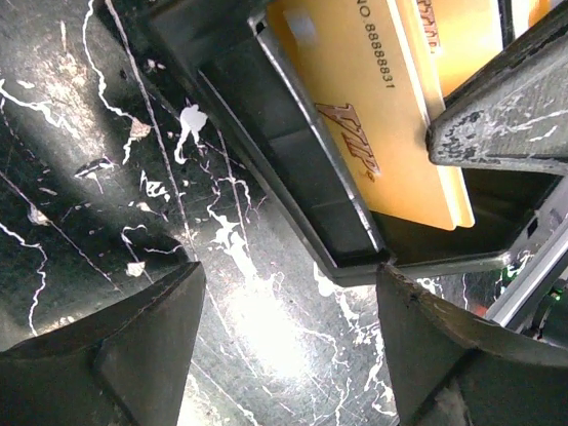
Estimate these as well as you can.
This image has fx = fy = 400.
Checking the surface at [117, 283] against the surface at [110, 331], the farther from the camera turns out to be the surface at [117, 283].
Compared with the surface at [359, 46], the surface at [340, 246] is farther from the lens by 1.8 in.
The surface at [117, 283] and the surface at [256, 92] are 3.3 in apart.
